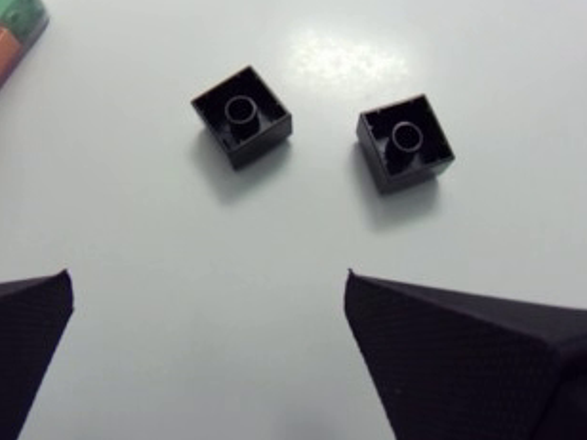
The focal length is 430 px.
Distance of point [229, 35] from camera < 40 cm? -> yes
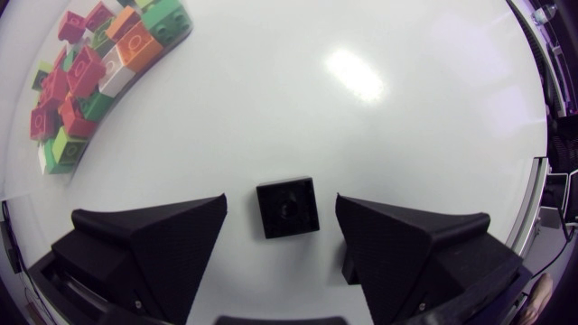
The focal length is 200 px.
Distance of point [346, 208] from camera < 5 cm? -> no
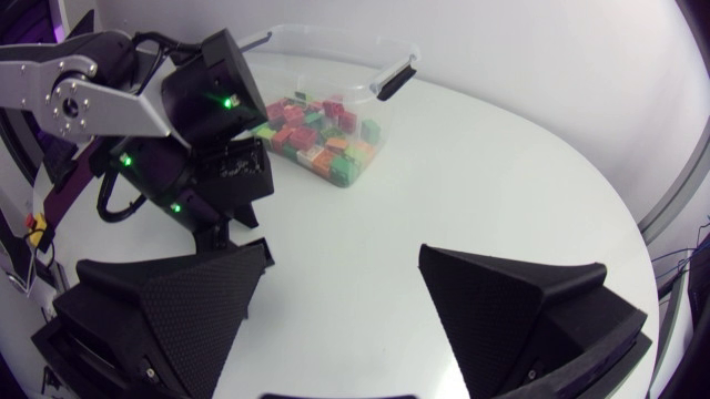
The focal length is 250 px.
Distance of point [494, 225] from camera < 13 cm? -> no
